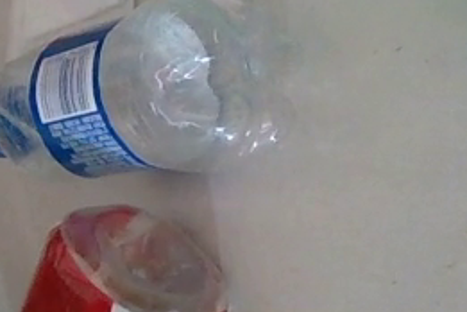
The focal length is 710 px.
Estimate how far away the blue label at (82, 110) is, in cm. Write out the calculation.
Real size ≈ 5.0 cm
Edges: (65, 38), (98, 174)
Size in pixels = sqrt((98 - 65)^2 + (174 - 38)^2) = 140 px
Depth = focal length * real size / size in pixels = 710 * 5.0 / 140 = 25.4 cm
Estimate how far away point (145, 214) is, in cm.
25.3
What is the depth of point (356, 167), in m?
0.230
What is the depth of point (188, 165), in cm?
23.3
